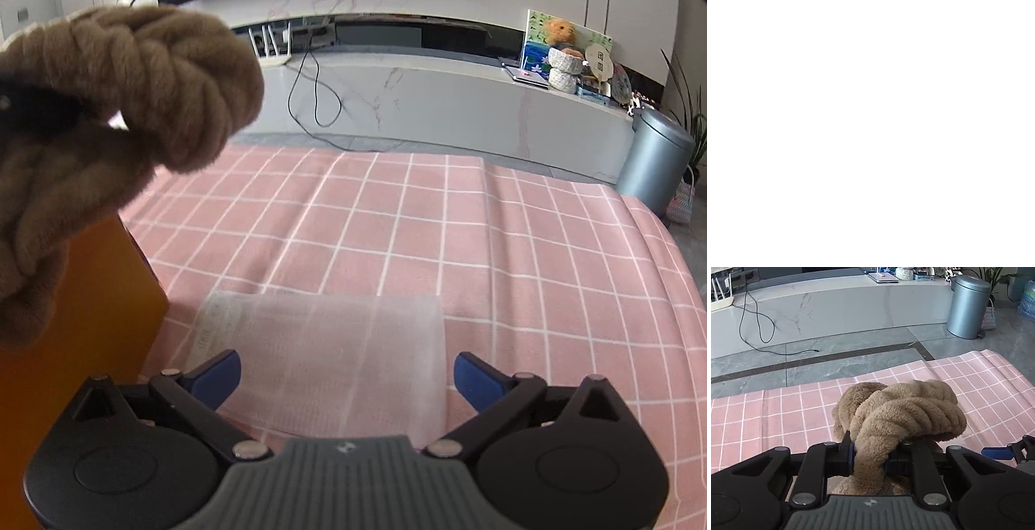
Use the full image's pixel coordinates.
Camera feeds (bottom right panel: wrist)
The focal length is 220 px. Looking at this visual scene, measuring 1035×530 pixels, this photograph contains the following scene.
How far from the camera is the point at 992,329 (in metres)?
1.526

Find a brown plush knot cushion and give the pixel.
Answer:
(899, 414)

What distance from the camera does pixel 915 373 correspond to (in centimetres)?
46.6

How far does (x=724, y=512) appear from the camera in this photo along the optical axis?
0.157 ft

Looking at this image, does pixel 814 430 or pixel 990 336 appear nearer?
pixel 814 430

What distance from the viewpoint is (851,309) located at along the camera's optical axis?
4.083 feet

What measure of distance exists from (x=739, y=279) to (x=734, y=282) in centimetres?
3.5

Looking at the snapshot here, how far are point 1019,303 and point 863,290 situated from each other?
75.23 inches

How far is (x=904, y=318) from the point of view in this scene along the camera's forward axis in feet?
4.569

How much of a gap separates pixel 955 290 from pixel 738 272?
1.388m

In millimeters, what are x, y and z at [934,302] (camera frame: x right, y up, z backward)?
(422, 646, -1367)

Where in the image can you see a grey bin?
(967, 307)

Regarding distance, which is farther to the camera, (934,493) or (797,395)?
(797,395)

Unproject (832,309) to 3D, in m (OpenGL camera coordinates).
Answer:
(-0.232, 0.516, -1.203)

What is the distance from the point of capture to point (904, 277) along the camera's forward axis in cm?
129.1

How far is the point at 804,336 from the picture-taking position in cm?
126.5

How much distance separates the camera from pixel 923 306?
136.7 cm

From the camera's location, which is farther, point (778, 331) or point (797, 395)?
point (778, 331)

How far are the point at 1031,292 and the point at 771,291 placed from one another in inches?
92.65

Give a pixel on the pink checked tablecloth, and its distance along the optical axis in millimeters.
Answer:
(749, 420), 357 millimeters

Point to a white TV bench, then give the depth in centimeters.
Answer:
[824,307], 117.7 centimeters
